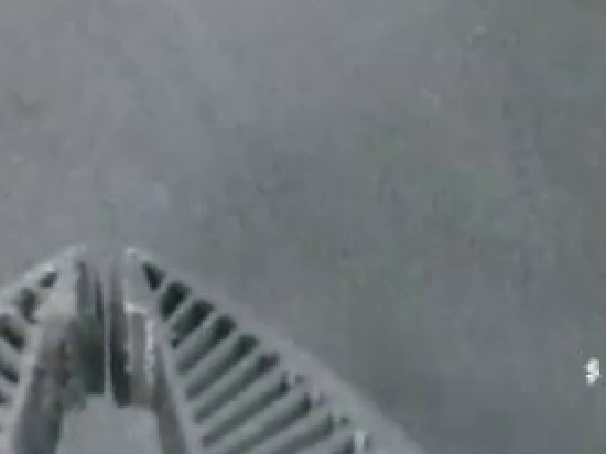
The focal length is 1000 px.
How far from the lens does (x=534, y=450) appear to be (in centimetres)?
17.0

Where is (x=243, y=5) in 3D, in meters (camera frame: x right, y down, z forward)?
(-0.010, -0.040, 0.176)

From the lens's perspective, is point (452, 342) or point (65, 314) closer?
point (65, 314)

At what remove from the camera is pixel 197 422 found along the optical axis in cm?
10.3

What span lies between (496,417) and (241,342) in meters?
0.07

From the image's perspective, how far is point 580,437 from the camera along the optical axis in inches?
6.75

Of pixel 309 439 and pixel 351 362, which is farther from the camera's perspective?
pixel 351 362

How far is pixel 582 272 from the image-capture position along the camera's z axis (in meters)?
0.17

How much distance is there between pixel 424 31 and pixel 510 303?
49 mm

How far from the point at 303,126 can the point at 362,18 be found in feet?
0.07

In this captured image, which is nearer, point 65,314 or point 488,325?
point 65,314

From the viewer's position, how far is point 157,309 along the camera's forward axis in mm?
119

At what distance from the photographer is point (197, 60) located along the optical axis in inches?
6.87

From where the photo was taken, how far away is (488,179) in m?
0.18

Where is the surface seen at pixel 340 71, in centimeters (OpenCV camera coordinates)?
(0.7, -2.7, 17.6)

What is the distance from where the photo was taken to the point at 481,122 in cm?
17.7

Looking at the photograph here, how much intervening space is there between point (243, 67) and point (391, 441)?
93 millimetres

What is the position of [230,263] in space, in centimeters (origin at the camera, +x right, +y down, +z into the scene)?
(-1.2, 0.6, 17.0)

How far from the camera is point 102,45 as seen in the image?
17.3cm

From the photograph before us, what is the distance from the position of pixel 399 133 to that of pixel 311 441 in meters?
0.09

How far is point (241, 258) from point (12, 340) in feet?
0.21
